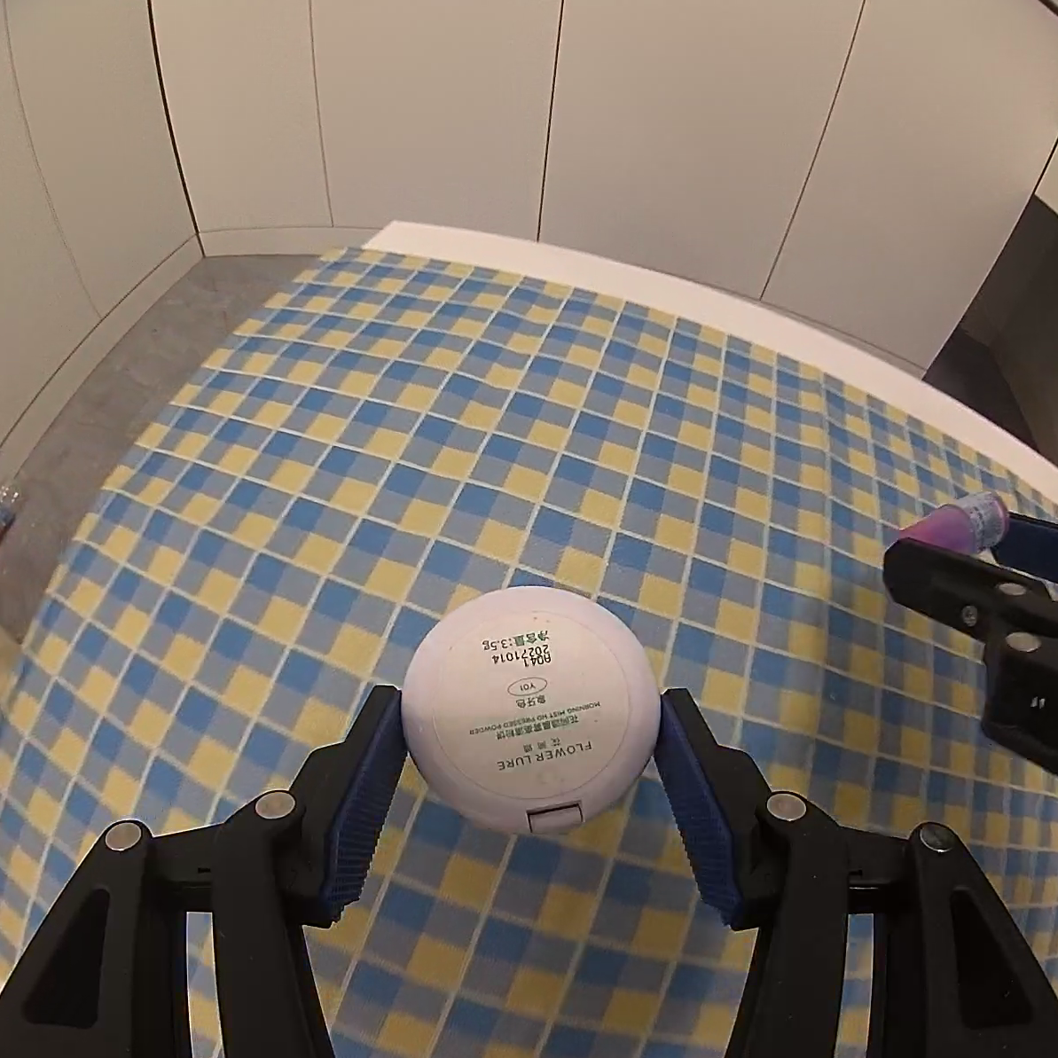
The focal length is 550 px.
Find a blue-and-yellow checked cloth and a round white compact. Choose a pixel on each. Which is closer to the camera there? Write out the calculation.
Blue-and-yellow checked cloth: pixel (414, 437), depth ≈ 21.3 cm
Round white compact: pixel (532, 693), depth ≈ 10.9 cm
Depths: 10.9 < 21.3
Closer: round white compact
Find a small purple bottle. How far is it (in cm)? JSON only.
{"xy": [966, 526], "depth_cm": 12.9}
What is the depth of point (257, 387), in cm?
22.4
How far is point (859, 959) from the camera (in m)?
0.123
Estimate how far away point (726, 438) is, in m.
0.227
